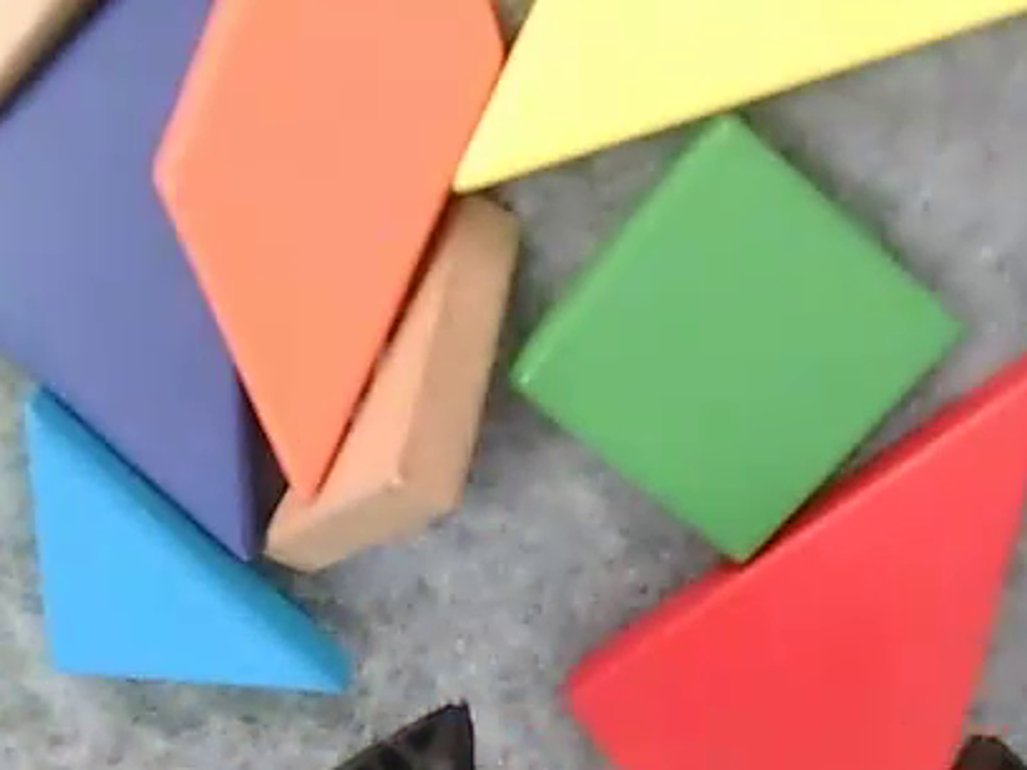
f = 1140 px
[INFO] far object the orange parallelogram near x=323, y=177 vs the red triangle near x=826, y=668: red triangle
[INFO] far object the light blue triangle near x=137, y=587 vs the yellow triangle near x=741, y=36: light blue triangle
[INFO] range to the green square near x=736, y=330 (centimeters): 12.4
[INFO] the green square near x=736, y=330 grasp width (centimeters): 3.7
